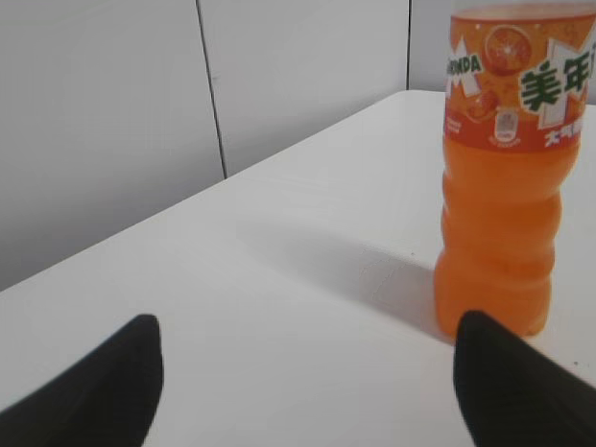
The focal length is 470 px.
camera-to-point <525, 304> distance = 24.2 centimeters
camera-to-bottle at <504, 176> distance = 21.3 centimeters
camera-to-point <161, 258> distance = 35.2 centimeters
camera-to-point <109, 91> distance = 44.1 centimeters
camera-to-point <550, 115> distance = 19.7 centimeters
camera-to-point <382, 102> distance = 74.0 centimeters
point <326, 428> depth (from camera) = 21.3 centimeters
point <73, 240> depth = 44.5 centimeters
